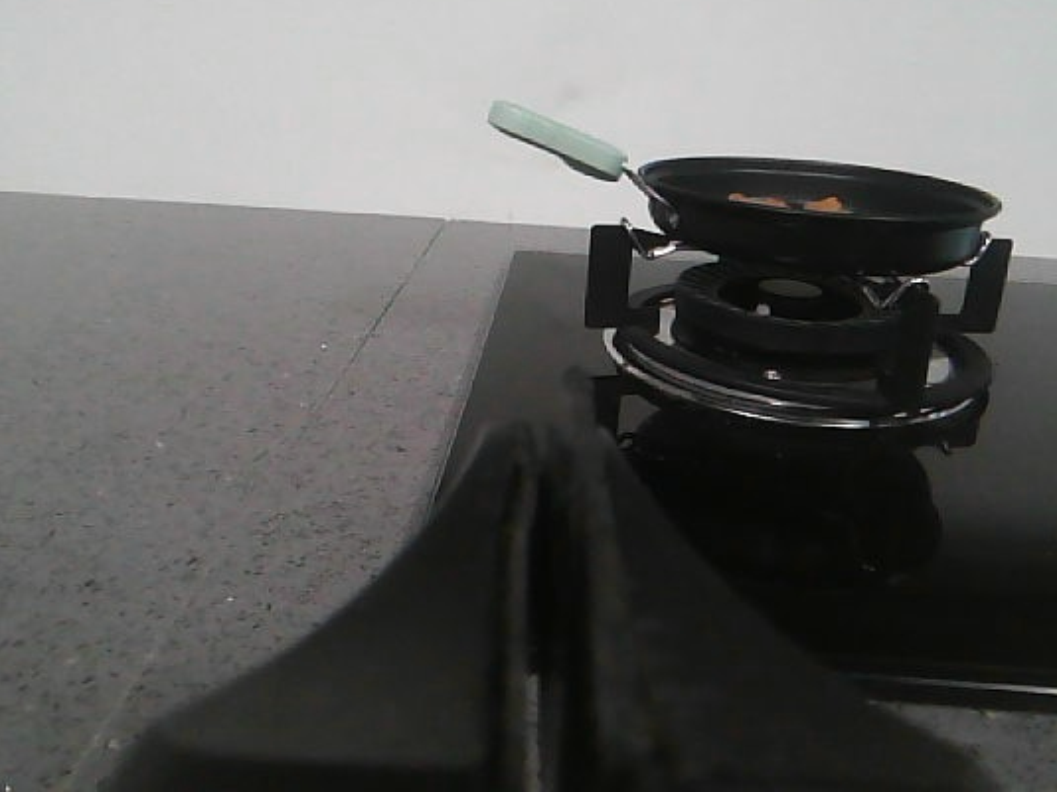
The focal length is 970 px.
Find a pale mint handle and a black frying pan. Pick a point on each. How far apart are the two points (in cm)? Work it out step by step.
Pale mint handle: at (581, 151), depth ≈ 41.3 cm
Black frying pan: at (739, 208), depth ≈ 39.6 cm
Gap in the image plane ≈ 6.9 cm
Depth gap = 41.3 - 39.6 = 1.7 cm
Total distance = √(gap in the image plane² + depth gap²) = √(6.9² + 1.7²) = 7.1 cm
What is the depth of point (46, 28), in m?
0.719
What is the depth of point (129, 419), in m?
0.388
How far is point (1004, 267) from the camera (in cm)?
49.2
